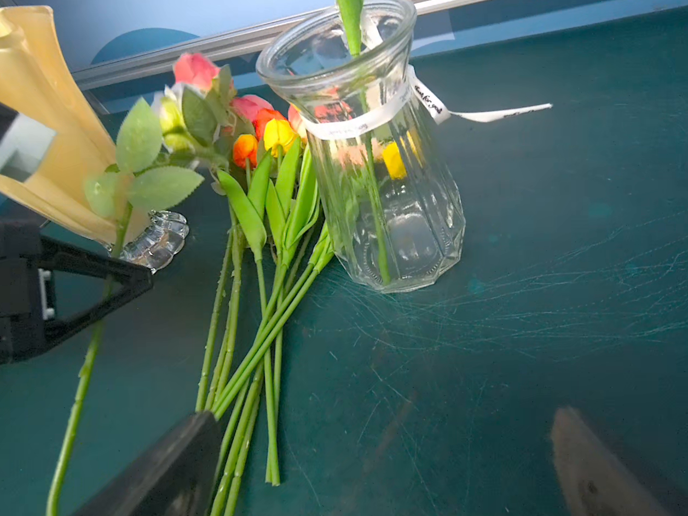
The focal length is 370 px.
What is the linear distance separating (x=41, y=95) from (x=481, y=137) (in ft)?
1.29

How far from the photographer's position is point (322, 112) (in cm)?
19.5

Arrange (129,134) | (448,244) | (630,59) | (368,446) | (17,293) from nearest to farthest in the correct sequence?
1. (17,293)
2. (368,446)
3. (448,244)
4. (129,134)
5. (630,59)

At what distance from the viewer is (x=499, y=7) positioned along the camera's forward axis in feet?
1.53

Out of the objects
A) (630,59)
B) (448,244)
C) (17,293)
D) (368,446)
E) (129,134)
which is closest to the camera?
(17,293)

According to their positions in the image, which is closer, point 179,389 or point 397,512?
point 397,512

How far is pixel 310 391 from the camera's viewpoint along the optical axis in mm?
285

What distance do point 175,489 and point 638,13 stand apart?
0.64 metres

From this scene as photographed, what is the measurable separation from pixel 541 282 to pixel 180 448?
0.847ft

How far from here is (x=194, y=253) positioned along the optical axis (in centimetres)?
43.1

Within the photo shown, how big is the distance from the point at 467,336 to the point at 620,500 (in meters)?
0.20

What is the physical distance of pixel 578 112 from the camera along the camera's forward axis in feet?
1.16

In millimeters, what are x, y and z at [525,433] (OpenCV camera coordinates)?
(110, 97, 218)

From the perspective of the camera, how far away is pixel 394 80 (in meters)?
0.19

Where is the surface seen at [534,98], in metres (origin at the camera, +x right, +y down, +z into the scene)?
(0.218, -0.170, 0.389)

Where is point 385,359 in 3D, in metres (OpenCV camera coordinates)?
(0.033, 0.069, 0.277)

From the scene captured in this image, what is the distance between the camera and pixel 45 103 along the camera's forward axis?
0.30 metres

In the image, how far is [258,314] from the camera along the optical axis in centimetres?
34.8

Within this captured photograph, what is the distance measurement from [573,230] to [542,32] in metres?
0.34

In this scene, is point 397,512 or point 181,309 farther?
point 181,309

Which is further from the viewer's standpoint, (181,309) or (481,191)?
(181,309)

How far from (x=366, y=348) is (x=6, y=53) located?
32.5cm

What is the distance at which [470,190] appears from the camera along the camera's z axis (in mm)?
343
